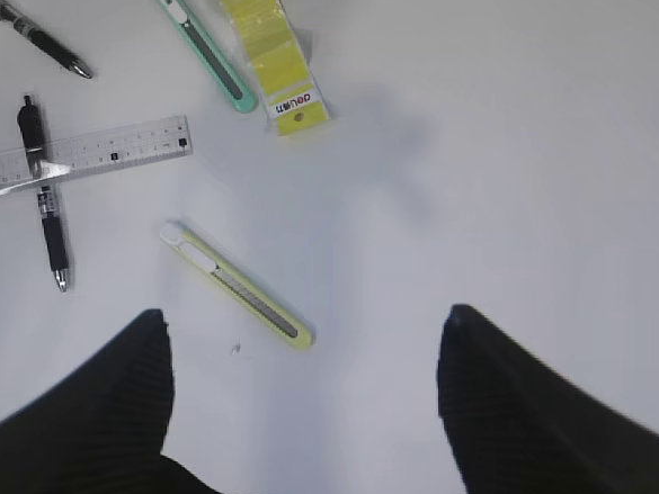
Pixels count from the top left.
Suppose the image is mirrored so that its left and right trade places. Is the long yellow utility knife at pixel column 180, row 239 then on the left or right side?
Right.

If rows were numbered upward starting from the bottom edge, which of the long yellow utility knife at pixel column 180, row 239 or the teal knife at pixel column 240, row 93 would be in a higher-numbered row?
The teal knife.

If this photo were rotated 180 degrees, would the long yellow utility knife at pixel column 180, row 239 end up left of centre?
No.

